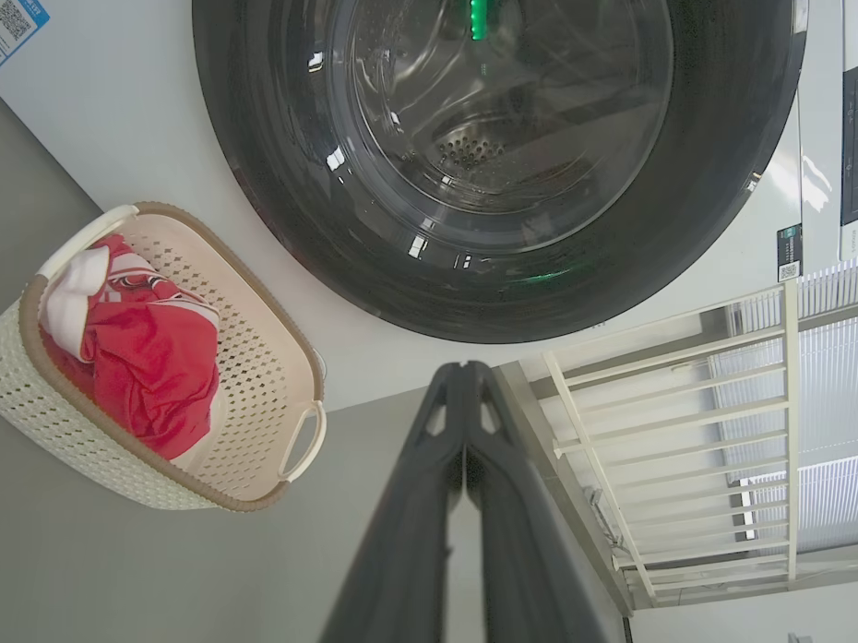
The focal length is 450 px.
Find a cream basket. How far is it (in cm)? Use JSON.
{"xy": [230, 473], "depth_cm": 52.1}
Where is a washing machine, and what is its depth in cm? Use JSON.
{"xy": [509, 166], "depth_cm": 48.5}
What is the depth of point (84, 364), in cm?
39.3
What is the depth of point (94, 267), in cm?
36.6
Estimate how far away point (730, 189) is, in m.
0.40
